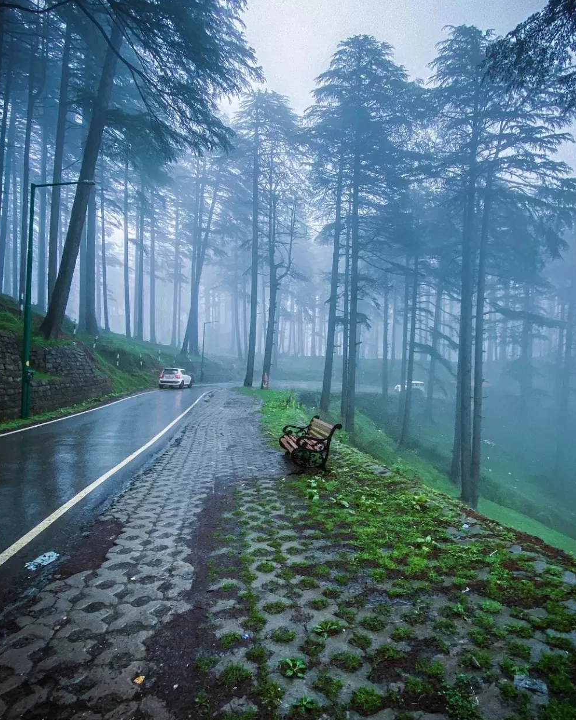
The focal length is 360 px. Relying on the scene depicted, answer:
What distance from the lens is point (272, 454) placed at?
365 inches

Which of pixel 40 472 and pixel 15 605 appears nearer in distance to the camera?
pixel 15 605

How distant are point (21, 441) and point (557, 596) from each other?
11088 mm

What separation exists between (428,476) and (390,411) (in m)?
10.7

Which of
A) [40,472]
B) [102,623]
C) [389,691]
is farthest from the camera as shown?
[40,472]

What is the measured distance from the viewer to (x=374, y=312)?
5146 centimetres

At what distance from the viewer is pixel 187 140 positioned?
13822mm

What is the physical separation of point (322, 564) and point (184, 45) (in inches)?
584

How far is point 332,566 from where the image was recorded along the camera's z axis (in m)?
4.07

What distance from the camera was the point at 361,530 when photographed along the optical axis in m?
4.83

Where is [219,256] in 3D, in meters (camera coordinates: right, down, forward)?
(-8.84, -13.88, 47.70)

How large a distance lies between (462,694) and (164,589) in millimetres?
2670

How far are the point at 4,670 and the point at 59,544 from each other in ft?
6.73

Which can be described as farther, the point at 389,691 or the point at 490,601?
the point at 490,601

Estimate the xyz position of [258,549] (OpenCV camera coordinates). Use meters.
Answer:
(-0.34, 2.26, 4.51)

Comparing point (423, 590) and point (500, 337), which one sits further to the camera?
point (500, 337)

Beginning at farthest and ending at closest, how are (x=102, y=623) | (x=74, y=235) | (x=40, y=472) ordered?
(x=74, y=235) → (x=40, y=472) → (x=102, y=623)

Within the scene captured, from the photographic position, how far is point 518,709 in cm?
222

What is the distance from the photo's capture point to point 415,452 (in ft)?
66.0

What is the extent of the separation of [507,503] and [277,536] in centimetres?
1757

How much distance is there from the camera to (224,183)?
101 feet

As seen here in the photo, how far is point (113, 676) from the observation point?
106 inches

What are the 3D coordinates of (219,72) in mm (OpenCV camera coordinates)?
(-2368, -10112, 12258)
